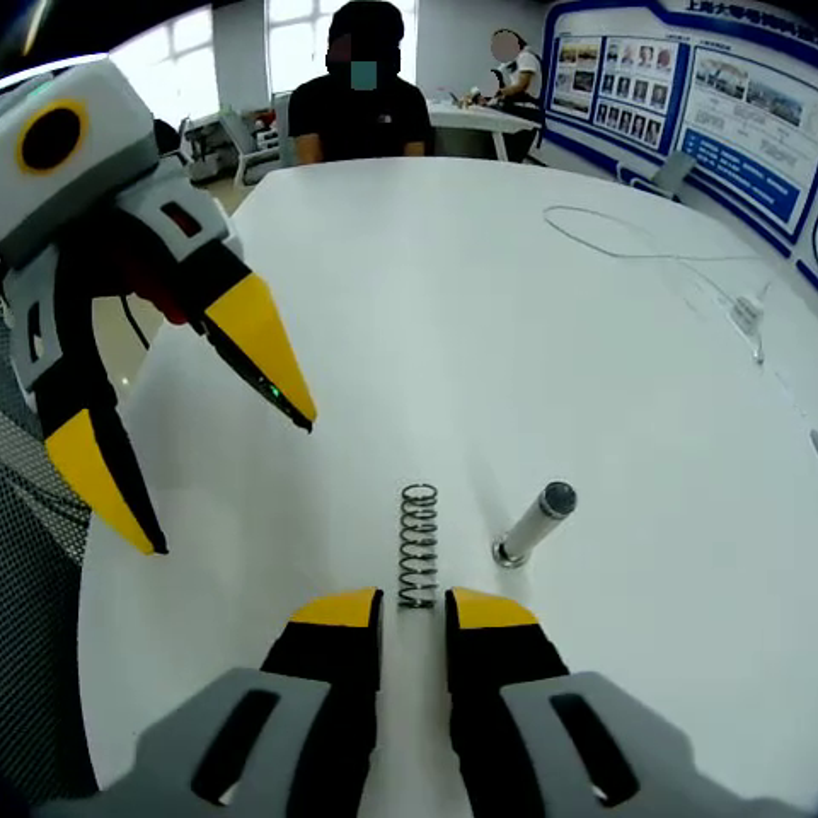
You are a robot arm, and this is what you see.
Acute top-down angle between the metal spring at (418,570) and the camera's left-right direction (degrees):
89
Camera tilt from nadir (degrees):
38
